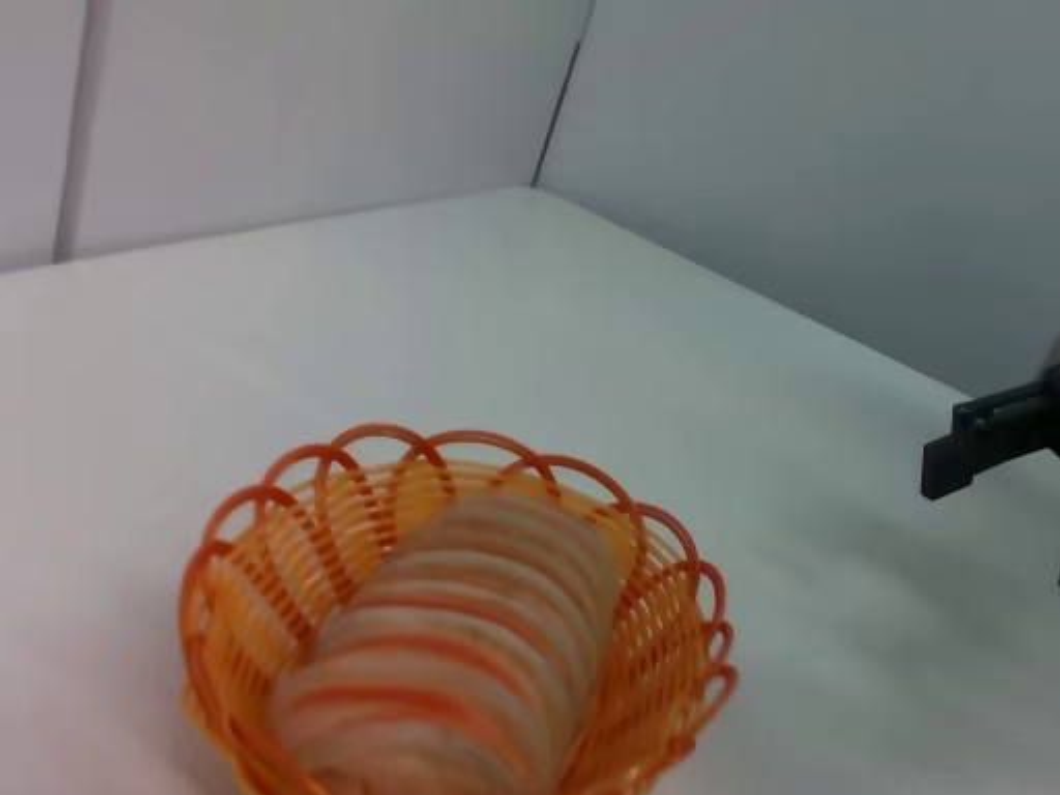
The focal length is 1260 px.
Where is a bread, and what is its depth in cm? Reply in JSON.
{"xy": [439, 698], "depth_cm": 27.7}
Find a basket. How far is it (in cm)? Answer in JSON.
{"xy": [286, 553], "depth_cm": 32.7}
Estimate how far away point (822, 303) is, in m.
0.813
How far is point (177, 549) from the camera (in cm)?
37.4
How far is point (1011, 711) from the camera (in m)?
0.462
